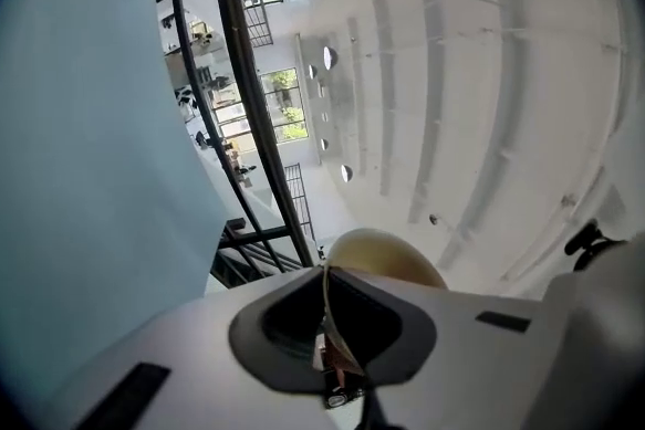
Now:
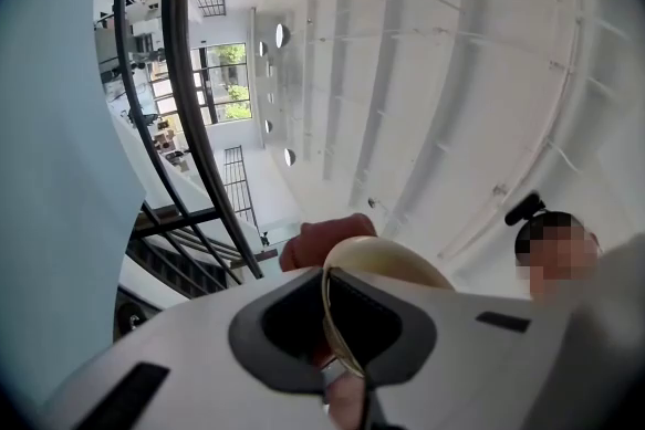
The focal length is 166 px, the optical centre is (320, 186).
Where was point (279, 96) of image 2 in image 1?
[332, 115]
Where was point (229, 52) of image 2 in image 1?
[281, 77]
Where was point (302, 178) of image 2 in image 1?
[359, 193]
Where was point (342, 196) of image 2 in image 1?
[401, 211]
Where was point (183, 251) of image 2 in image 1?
[252, 264]
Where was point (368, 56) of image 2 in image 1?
[417, 66]
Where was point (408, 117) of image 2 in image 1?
[467, 125]
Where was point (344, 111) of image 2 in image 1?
[399, 123]
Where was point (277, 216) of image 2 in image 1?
[335, 230]
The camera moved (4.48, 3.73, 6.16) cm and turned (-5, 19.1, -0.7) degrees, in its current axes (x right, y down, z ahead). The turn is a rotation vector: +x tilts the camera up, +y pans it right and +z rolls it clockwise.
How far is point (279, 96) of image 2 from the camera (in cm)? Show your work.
In image 1: (332, 115)
Lens distortion: too large to triangulate
Depth by eye: about 620.8 cm
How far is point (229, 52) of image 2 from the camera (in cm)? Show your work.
In image 1: (281, 77)
Lens distortion: too large to triangulate
Depth by eye: about 508.2 cm
